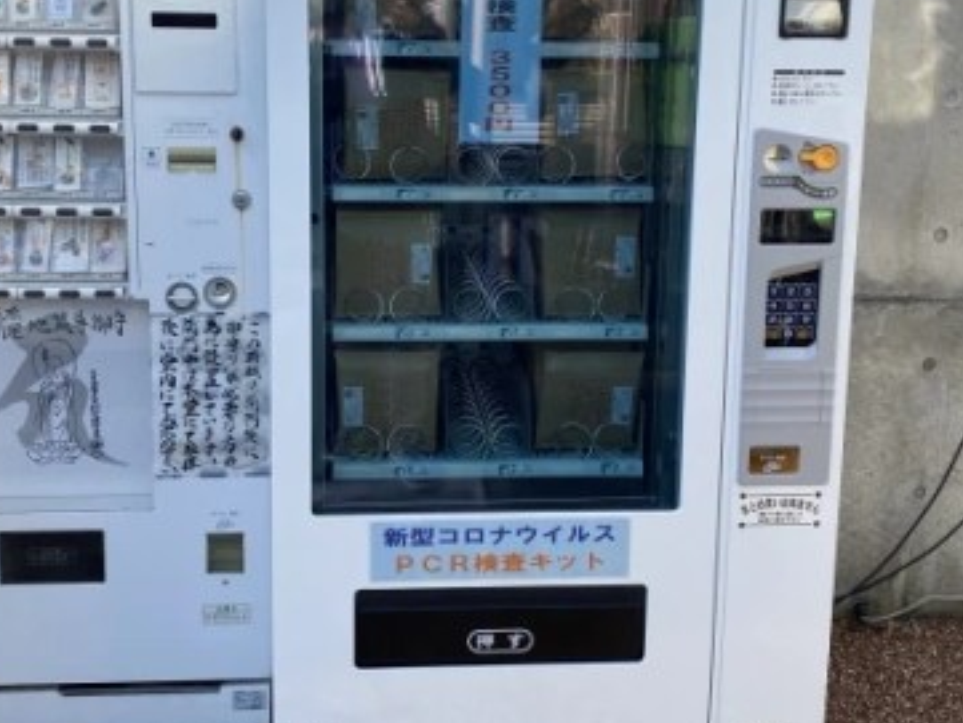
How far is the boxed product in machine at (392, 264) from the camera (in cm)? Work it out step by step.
Edges: (384, 209), (384, 319)
Actual size ≈ 23.5 cm
Size in pixels = 319 − 209 = 110 px
Focal length ≈ 1150 px
Depth = focal length × actual size / size in pixels = 1150 × 23.5 / 110 = 245.7 cm
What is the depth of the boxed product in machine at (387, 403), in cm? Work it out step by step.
Edges: (387, 349), (387, 457)
Actual size ≈ 23.4 cm
Size in pixels = 457 − 349 = 108 px
Depth = focal length × actual size / size in pixels = 1150 × 23.4 / 108 = 249.2 cm
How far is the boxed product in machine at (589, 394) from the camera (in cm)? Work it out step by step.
Edges: (534, 385), (642, 385)
Actual size ≈ 23.5 cm
Size in pixels = 642 − 534 = 108 px
Depth = focal length × actual size / size in pixels = 1150 × 23.5 / 108 = 250.2 cm
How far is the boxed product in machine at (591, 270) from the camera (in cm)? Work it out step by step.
Edges: (590, 210), (590, 319)
Actual size ≈ 23.6 cm
Size in pixels = 319 − 210 = 109 px
Depth = focal length × actual size / size in pixels = 1150 × 23.6 / 109 = 249.0 cm
